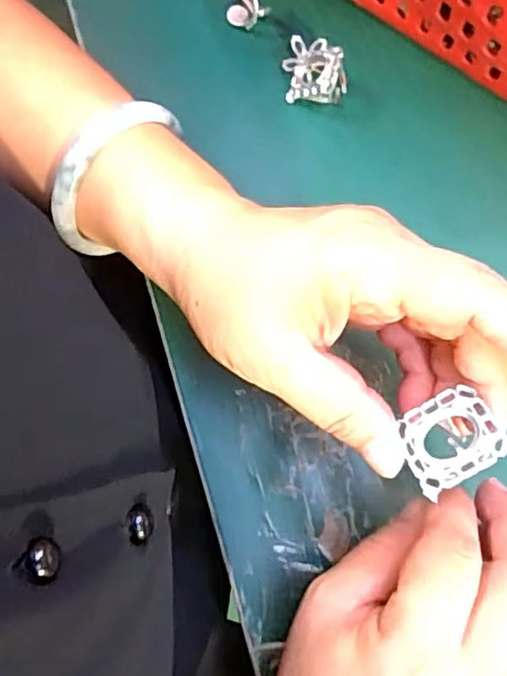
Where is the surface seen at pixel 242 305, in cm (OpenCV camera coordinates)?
(-0.4, -1.1, 20.3)

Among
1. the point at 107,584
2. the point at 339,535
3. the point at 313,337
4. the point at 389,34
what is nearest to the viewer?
the point at 107,584

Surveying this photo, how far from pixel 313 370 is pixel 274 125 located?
0.173 metres

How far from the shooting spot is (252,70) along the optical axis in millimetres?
325

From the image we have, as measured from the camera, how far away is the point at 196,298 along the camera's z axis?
210 mm

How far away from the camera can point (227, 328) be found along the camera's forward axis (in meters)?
0.207

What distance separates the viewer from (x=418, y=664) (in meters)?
0.201

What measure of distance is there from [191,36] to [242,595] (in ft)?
0.922

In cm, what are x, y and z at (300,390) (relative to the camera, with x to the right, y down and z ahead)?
(1.5, 1.7, 20.6)

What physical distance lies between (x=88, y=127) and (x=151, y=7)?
14.4 centimetres

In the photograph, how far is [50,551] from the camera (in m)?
0.170

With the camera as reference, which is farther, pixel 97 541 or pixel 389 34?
pixel 389 34

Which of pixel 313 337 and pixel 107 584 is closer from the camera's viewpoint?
pixel 107 584

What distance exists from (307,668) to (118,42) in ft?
1.009

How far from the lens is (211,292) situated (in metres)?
0.208

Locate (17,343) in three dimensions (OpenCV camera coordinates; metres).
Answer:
(-0.075, 0.001, 0.202)

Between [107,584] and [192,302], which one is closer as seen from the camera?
[107,584]

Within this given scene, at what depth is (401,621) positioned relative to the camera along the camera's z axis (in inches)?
8.25

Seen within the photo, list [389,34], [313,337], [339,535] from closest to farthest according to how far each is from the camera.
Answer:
[313,337], [339,535], [389,34]

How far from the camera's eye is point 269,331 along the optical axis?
203mm

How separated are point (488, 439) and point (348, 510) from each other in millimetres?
106

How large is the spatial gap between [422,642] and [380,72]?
264mm

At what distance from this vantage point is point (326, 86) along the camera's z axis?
0.300 meters
